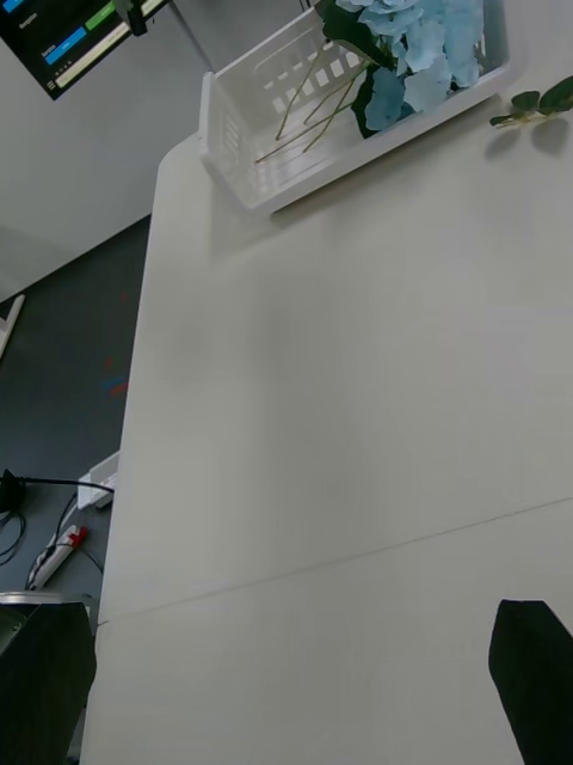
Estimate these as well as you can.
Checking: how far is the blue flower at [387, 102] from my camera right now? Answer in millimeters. around 526 millimeters
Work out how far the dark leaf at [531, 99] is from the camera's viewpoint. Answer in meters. around 0.491 meters
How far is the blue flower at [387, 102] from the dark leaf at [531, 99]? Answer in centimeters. around 15.0 centimeters
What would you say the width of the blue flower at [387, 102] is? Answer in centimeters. around 3.7 centimeters
